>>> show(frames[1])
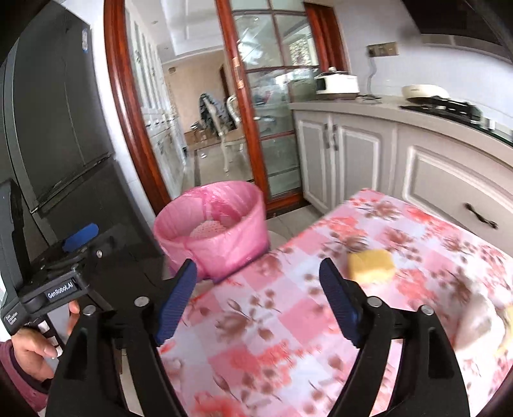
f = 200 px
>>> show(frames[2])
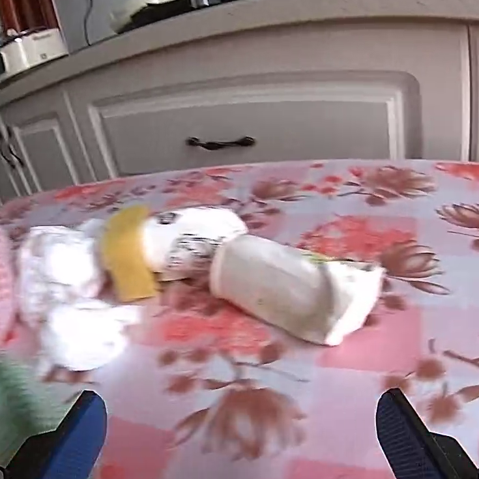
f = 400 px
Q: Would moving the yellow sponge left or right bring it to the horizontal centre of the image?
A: right
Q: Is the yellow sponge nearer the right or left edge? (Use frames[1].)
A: right
